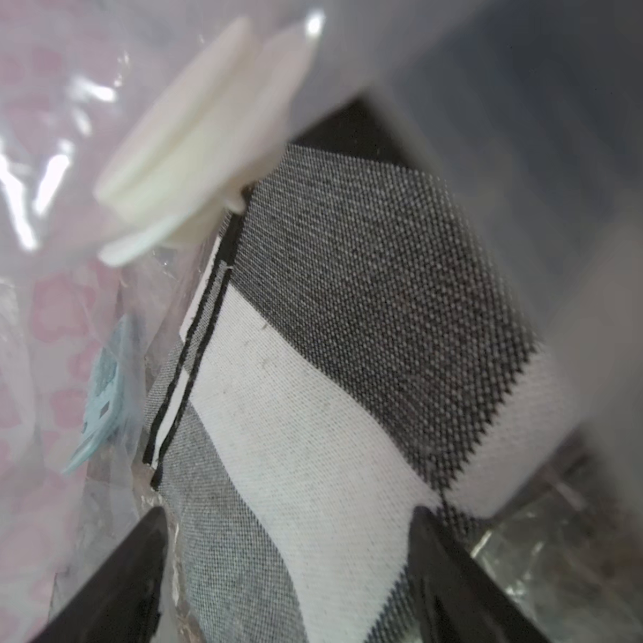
Operator: Lateral offset, tool tip to the blanket seen at (330, 363)?
1: left 2.0 centimetres
2: right 2.0 centimetres
Robot: 2
Operator: The blanket seen at (330, 363) — how far ahead of the fingertips along the approach axis?
1: 7.9 centimetres
2: 15.4 centimetres
3: 4.1 centimetres
Robot: 1
